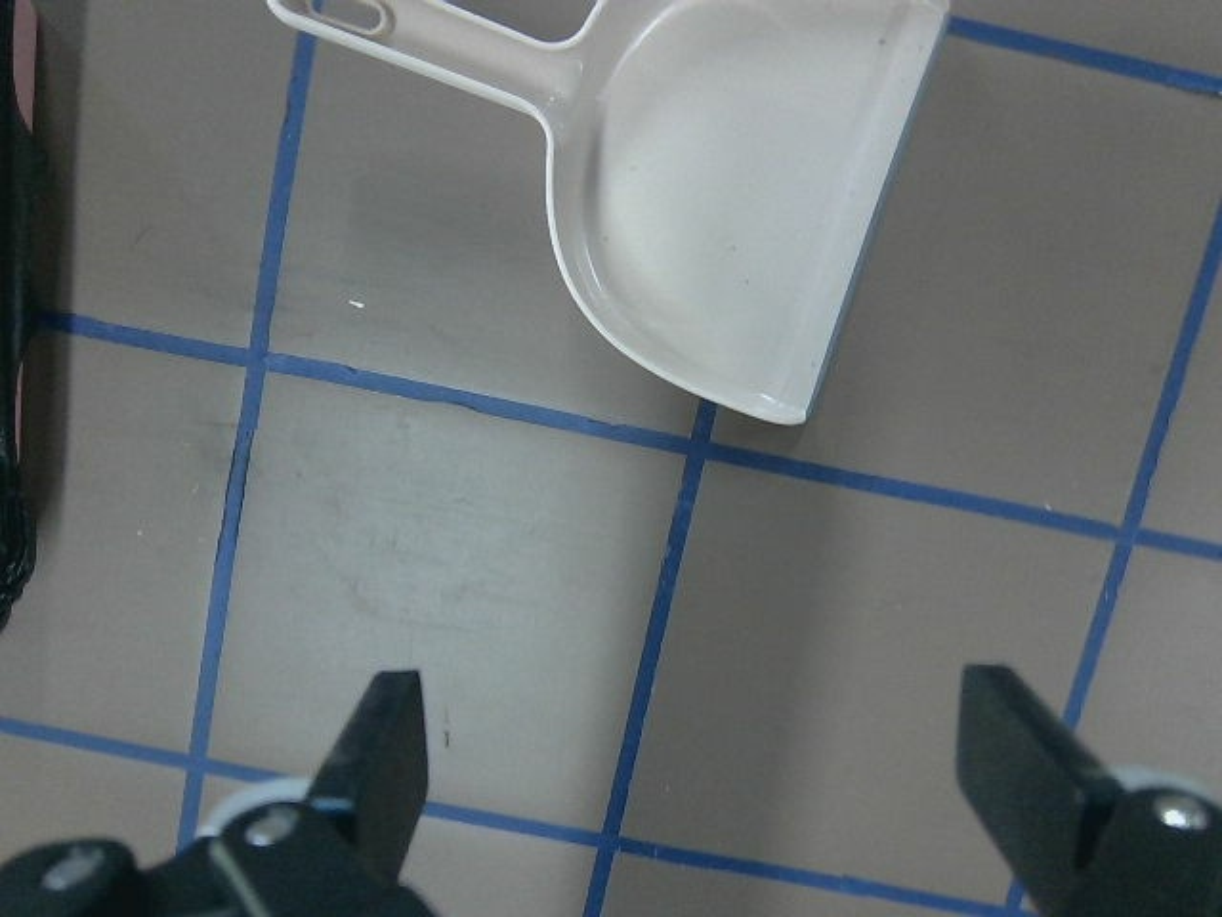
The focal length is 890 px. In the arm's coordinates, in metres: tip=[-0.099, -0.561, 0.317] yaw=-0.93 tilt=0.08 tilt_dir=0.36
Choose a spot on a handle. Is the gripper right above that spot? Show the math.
Handle: at (443, 42)
Spot straight below the gripper: (648, 450)
Error right in the picture ≈ -0.102 m
Error up in the picture ≈ 0.208 m
Picture right, in the arm's axes = (cos(yaw), sin(yaw)) = (cos(-0.93), sin(-0.93)) = (0.598, -0.802)
Picture up, in the arm's axes = (-sin(yaw), cos(yaw)) = (0.802, 0.598)
Move = error right × picture right + error up × picture up = -0.102 × (0.598, -0.802) + 0.208 × (0.802, 0.598) = (0.106, 0.206) m
Goal = tip + move = (-0.099, -0.561) + (0.106, 0.206) = (0.007, -0.355) m
Distance to move = √(0.106² + 0.206²) = 0.232 m
Lined up (within 0.02 m)? 0.232 ≥ 0.02, so no
